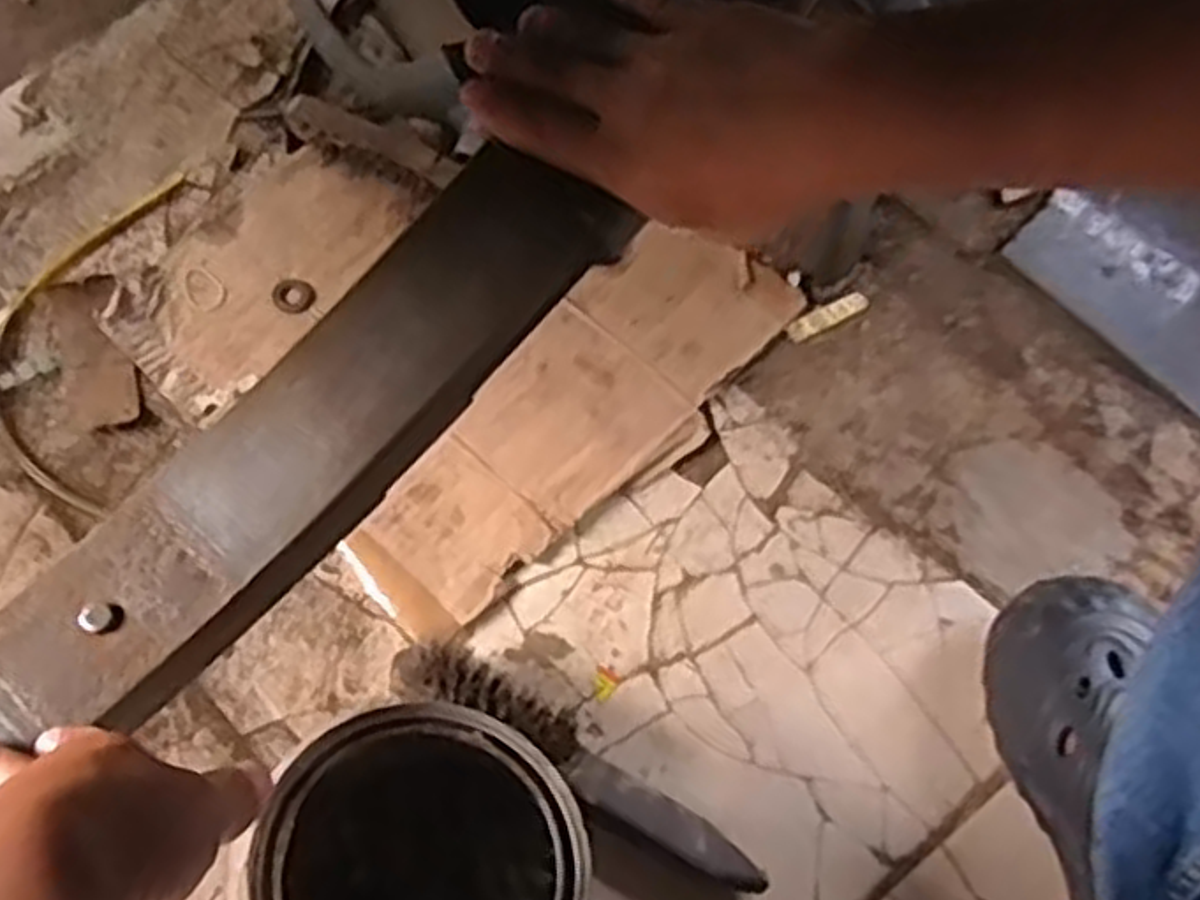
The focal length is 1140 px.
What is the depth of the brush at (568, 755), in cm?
65.3
